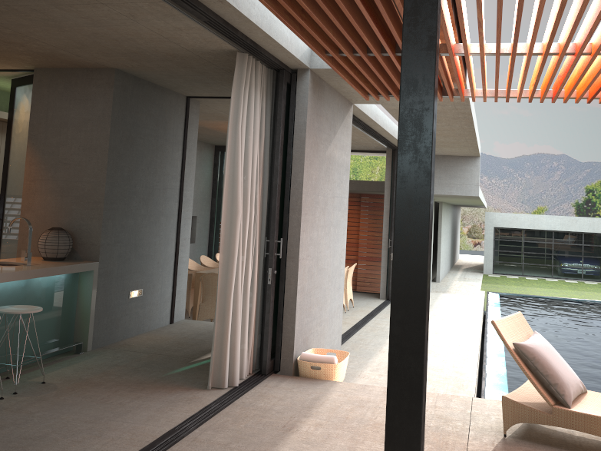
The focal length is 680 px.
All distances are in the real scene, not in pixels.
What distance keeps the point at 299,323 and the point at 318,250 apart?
0.90 metres

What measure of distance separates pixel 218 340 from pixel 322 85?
286 cm

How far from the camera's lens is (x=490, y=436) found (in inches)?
204

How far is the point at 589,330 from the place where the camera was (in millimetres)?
12139

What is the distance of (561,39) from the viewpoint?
15.1 ft

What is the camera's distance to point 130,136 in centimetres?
761

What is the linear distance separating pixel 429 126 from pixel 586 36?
2.42 meters

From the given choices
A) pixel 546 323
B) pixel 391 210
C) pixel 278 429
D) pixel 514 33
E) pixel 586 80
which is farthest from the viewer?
pixel 391 210

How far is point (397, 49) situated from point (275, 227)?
224 centimetres

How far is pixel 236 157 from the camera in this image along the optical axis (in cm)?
601

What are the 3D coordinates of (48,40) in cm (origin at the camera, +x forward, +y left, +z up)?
(603, 227, 166)

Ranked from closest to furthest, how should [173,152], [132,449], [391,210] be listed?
[132,449]
[173,152]
[391,210]

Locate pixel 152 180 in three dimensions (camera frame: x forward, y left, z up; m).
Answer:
(8.18, 1.77, 0.55)

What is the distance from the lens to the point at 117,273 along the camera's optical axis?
7.60 metres

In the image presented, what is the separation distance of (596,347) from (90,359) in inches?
299

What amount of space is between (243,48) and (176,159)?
3.30m

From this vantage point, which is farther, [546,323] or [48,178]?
[546,323]

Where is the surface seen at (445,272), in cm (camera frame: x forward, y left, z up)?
(2855, -605, -193)

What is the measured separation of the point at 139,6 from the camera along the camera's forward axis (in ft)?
15.6

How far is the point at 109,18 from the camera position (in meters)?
5.12

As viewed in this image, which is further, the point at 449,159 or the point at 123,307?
the point at 449,159

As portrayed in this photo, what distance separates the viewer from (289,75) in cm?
665

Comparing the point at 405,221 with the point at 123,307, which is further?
the point at 123,307
